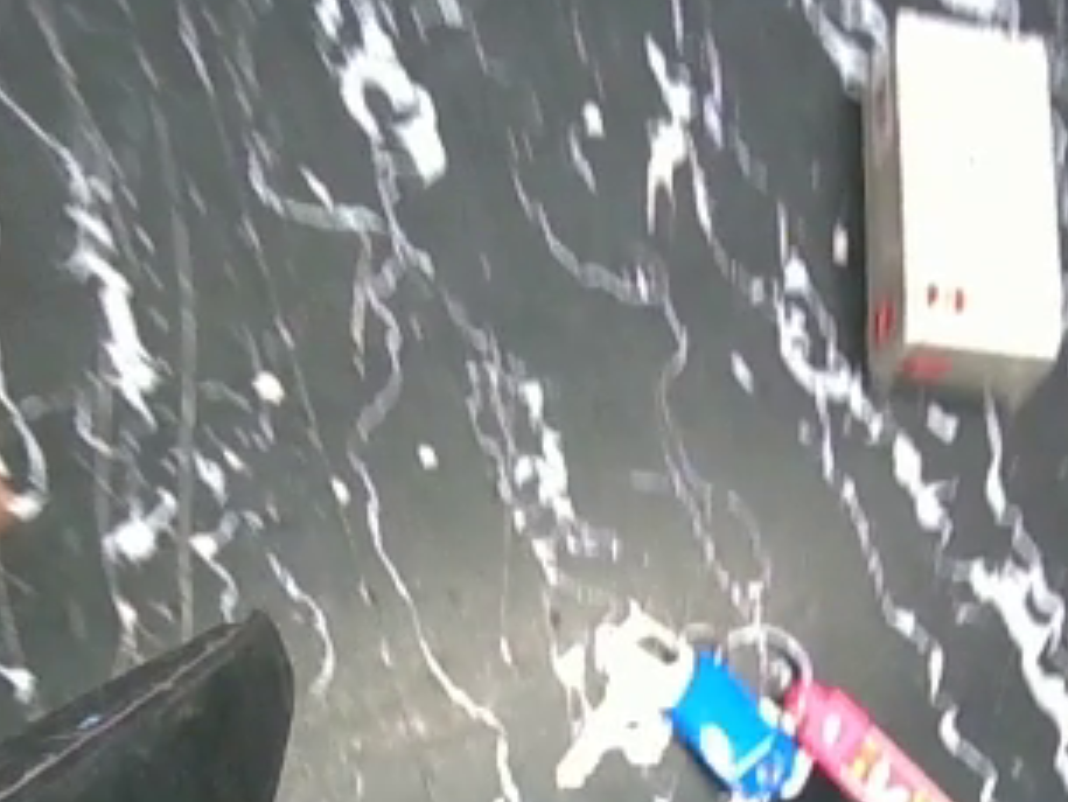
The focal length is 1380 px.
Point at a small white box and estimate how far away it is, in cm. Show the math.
Location: (964, 246)
Opposite edges: (964, 26), (964, 386)
Size in pixels = 386 − 26 = 360 px
Actual size ≈ 12.0 cm
Depth = focal length × actual size / size in pixels = 1380 × 12.0 / 360 = 46.0 cm
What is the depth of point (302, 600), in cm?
38.1
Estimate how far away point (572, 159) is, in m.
0.439
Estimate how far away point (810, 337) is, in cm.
44.6
